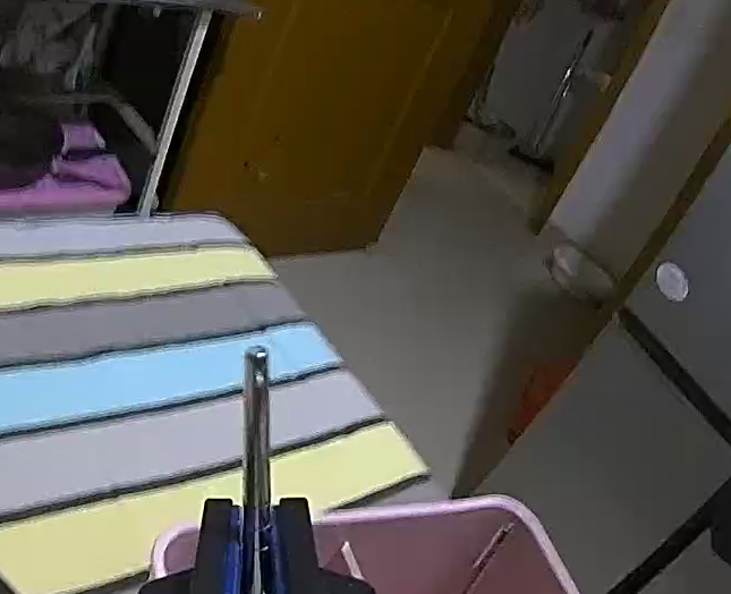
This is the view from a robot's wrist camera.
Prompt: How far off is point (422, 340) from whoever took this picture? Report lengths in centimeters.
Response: 196.1 cm

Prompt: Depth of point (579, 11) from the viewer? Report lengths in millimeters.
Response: 3623 mm

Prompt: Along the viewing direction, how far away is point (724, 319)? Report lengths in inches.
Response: 38.0 in

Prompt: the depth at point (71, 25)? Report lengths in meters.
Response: 1.317 m

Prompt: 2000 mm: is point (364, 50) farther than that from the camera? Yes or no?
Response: no

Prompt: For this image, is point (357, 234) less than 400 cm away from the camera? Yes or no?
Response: yes

